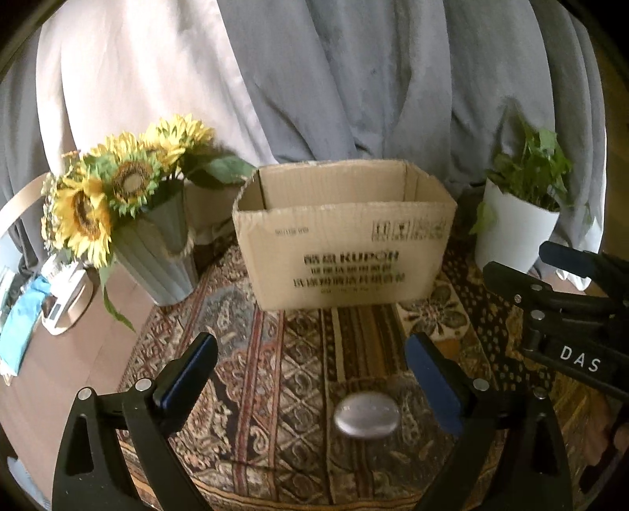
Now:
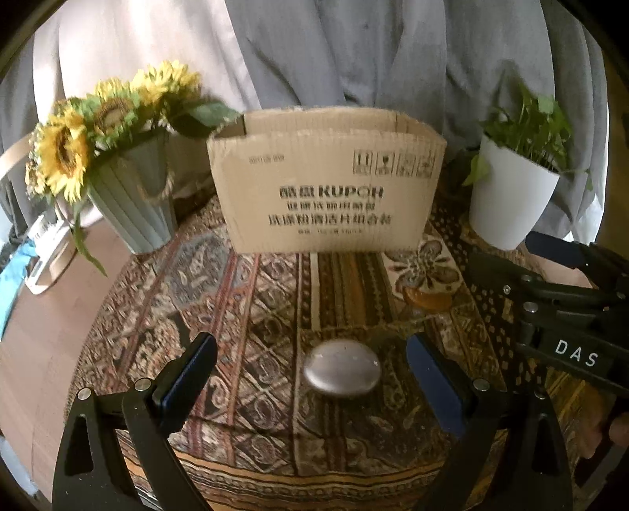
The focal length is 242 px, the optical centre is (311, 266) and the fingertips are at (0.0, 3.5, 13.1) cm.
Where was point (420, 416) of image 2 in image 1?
[433, 449]
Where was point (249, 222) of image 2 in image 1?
[275, 285]
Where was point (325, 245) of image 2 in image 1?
[345, 301]
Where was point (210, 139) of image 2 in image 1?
[235, 210]
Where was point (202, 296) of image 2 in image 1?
[233, 352]
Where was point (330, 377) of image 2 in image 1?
[356, 422]
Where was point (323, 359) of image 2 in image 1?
[349, 407]
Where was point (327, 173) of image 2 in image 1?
[348, 242]
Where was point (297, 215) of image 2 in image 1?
[320, 278]
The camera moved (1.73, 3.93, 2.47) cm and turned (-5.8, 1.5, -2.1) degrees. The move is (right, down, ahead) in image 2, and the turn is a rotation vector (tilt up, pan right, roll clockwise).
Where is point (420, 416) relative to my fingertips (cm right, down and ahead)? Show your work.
In image 1: (433, 449)
Lens distortion: too large to triangulate
Depth ≈ 15.4 cm
Right of the camera ≈ 8.8 cm
Down from the camera ≈ 12.2 cm
From the fingertips = (right, down, depth) - fingertips = (8.8, 12.2, 15.4) - (0.0, 3.5, 13.1) = (8.8, 8.7, 2.3) cm
Would the fingertips close on that exact spot? no
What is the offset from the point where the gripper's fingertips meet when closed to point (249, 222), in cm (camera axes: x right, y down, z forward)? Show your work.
In image 1: (275, 285)
Lens distortion: small
With the camera's turn undone = (275, 285) rotated by (5.8, -1.5, 2.1) degrees = (268, 259)
Parallax in y = 259 - 222 = 37 px
Pixels from centre = 259 - 266 = -7 px
Depth = (focal length * move down - pixels from centre * move ahead) / parallax = (242 * 3.93 - (-7) * 2.47) / 37 = (951.06 - (-17.29)) / 37 = 968.35 / 37 = 26.2 cm
Right of the camera ≈ -7.0 cm
Down from the camera ≈ -5.0 cm
From the fingertips = (right, down, depth) - fingertips = (-7.0, -5.0, 26.2) - (0.0, 3.5, 13.1) = (-7.0, -8.5, 13.1) cm
Would the fingertips close on that exact spot? no
